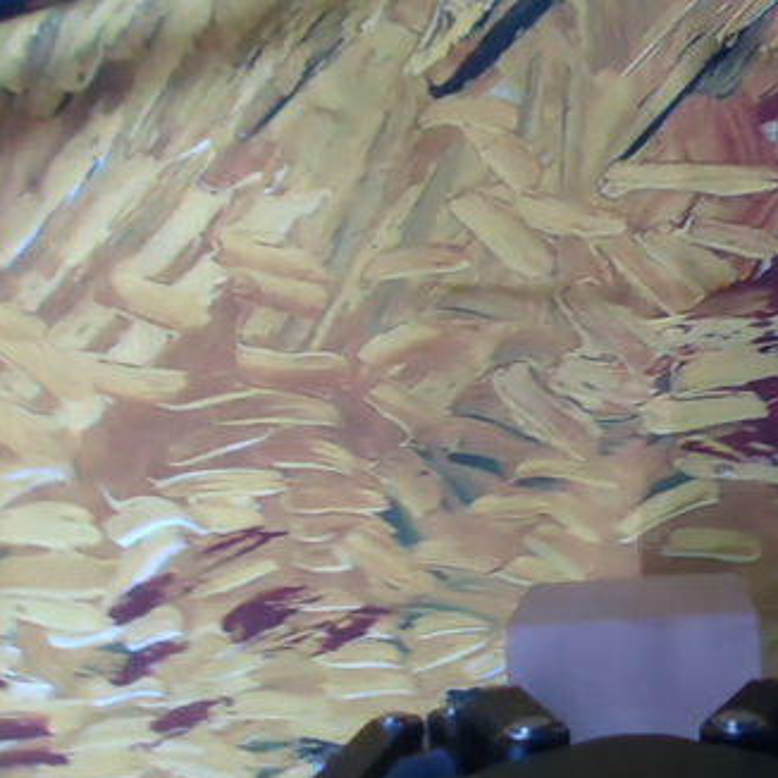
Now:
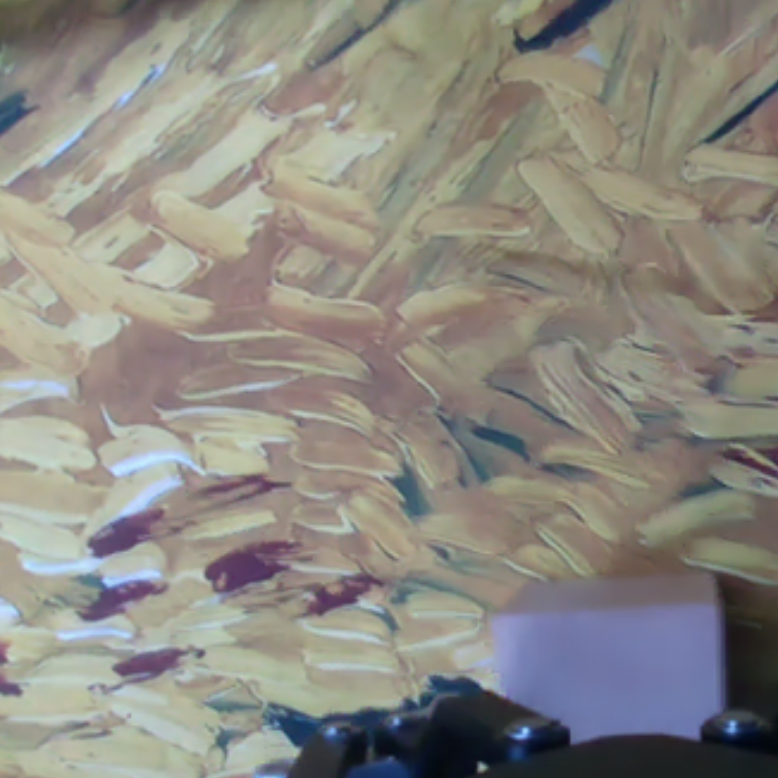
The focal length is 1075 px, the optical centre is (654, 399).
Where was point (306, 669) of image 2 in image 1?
[330, 702]
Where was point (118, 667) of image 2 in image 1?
[154, 724]
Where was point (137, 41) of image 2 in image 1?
[75, 138]
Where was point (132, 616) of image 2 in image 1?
[160, 676]
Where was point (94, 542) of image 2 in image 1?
[114, 612]
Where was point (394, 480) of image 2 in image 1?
[383, 515]
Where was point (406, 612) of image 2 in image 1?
[415, 635]
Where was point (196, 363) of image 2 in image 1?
[180, 431]
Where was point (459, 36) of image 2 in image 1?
[378, 92]
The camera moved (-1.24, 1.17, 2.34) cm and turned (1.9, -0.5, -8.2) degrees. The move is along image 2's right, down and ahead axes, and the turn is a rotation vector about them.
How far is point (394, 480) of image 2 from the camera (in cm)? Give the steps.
In image 1: (383, 515)
Lens distortion: small
Without the rotation = (383, 515) rotated by (-1.9, 0.5, 8.2) degrees = (376, 511)
Shift in y = 511 - 480 = 31 px
Pixels from centre = 511 - 399 = 112 px
Depth = (focal length * move down - pixels from centre * move ahead) / shift = (1075 * 1.17 - 112 * 2.34) / 31 = (1257.75 - 262.08) / 31 = 995.67 / 31 = 32.1 cm
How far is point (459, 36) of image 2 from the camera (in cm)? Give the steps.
In image 1: (378, 92)
Lens distortion: small
Without the rotation = (378, 92) rotated by (-1.9, 0.5, 8.2) degrees = (434, 96)
Shift in y = 96 - 36 = 60 px
Pixels from centre = 96 - 399 = -303 px
Depth = (focal length * move down - pixels from centre * move ahead) / shift = (1075 * 1.17 - (-303) * 2.34) / 60 = (1257.75 - (-709.02)) / 60 = 1966.77 / 60 = 32.8 cm
